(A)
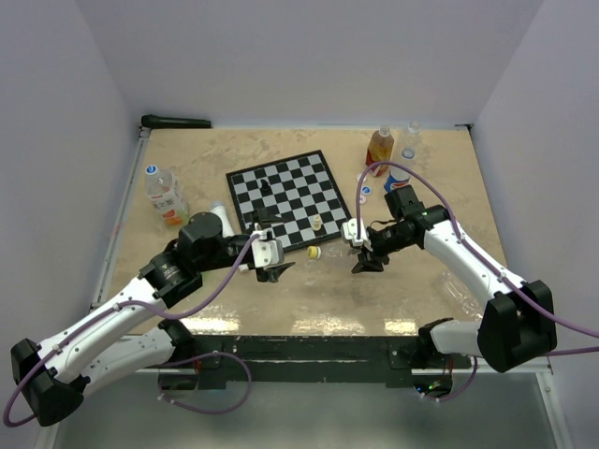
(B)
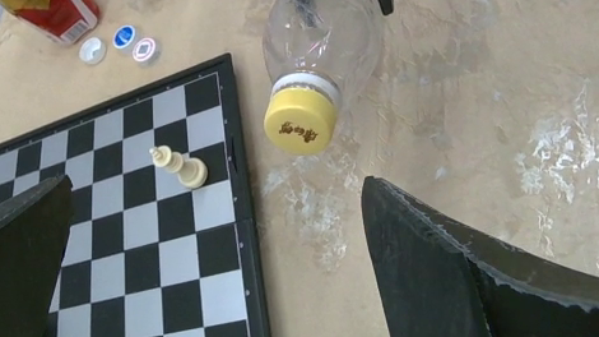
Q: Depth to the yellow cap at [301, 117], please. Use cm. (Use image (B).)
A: Approx. 20.3 centimetres.
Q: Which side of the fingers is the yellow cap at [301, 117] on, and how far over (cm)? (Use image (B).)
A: 3.2 centimetres right.
